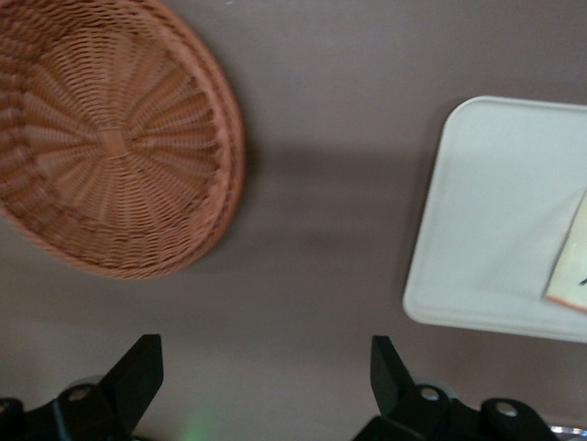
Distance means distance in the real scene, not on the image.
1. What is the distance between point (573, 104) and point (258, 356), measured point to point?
46.7 centimeters
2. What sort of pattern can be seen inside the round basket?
Its woven strands spread out from the centre like spokes, with rings woven around them.
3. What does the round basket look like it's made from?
It seems to be made of woven wicker or a similar cane-like material.
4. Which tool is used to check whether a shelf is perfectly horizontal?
A spirit level
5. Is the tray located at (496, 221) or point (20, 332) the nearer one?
the tray located at (496, 221)
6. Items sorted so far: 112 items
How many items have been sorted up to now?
So far, 112 items have been sorted.
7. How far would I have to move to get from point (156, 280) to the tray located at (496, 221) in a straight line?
41.9 centimeters
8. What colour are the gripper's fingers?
Black
